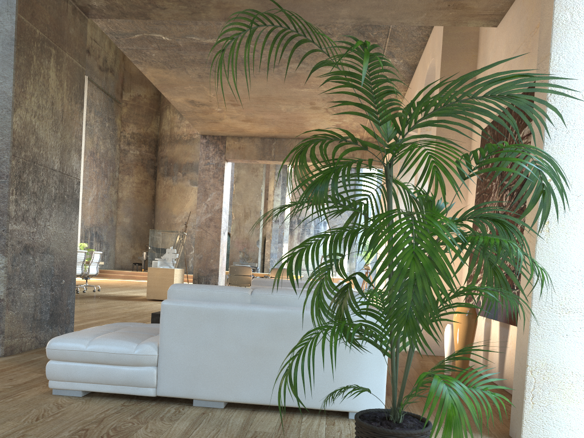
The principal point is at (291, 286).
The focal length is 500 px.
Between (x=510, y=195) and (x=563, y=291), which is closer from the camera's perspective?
(x=563, y=291)

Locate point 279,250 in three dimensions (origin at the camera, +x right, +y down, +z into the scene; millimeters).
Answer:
(-480, -1436, 19614)

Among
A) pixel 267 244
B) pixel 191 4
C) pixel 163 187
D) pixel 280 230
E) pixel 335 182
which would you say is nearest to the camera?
pixel 335 182

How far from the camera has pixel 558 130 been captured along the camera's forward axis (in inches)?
101

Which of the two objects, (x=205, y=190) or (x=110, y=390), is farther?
(x=205, y=190)

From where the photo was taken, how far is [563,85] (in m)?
2.55

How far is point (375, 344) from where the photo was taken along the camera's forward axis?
2125 mm

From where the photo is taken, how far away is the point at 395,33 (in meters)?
6.22

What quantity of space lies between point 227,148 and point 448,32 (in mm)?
6986

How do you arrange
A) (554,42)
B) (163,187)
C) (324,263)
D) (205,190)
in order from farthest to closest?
(163,187) > (205,190) > (554,42) > (324,263)

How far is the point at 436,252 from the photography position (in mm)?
1503

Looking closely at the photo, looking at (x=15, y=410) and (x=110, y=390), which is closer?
(x=15, y=410)

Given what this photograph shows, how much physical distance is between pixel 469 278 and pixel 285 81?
486cm

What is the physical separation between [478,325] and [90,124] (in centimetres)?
2222

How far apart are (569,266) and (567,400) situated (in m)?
0.69

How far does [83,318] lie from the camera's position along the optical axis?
6.98 m

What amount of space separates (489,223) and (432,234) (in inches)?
12.0

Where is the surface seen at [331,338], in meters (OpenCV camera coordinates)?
(0.13, 0.17, 1.69)

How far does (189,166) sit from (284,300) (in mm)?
23653

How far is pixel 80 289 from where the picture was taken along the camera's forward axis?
524 inches

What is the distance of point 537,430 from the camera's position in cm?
261

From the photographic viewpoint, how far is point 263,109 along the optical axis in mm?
9479

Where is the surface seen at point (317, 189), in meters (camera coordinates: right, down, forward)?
(0.10, -0.37, 1.92)
